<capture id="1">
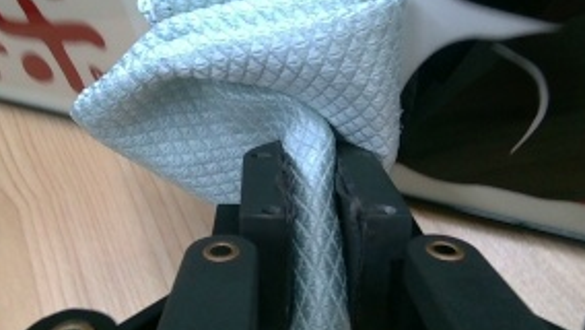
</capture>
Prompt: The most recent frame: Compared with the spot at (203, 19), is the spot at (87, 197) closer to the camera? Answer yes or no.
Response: no

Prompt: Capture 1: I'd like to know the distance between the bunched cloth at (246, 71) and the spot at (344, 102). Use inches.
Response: 0.8

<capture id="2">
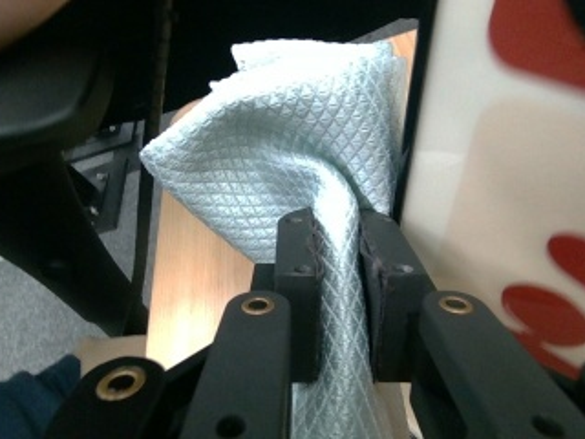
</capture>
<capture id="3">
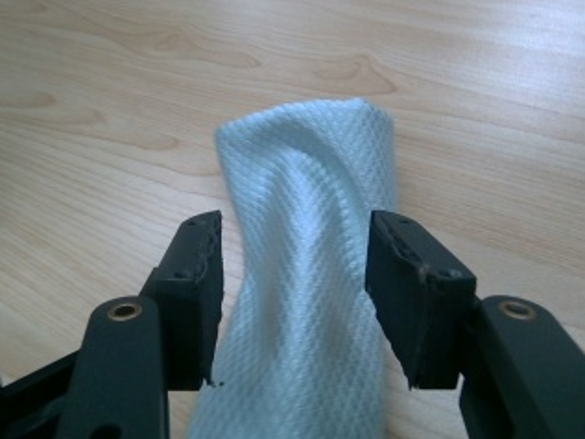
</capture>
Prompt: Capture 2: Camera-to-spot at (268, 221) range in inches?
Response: 4.3

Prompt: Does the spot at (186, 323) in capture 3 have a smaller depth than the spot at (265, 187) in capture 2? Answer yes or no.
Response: yes

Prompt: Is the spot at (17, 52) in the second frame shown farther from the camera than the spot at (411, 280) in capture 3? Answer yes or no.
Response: yes

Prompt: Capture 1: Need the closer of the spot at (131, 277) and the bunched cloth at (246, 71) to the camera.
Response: bunched cloth at (246, 71)

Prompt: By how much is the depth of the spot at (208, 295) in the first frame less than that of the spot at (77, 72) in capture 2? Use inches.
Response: 5.9

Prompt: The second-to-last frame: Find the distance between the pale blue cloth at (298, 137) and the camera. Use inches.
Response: 3.7

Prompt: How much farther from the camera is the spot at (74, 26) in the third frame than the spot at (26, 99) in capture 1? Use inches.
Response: 2.6

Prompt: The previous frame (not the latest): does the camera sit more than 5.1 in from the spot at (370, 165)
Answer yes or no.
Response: no

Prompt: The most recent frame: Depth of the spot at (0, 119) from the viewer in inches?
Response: 7.9

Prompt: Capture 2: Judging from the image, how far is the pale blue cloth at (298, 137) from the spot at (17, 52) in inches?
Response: 8.7

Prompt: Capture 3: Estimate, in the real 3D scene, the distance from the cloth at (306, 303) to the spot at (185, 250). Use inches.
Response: 1.5

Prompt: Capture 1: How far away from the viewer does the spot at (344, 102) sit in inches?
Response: 3.4

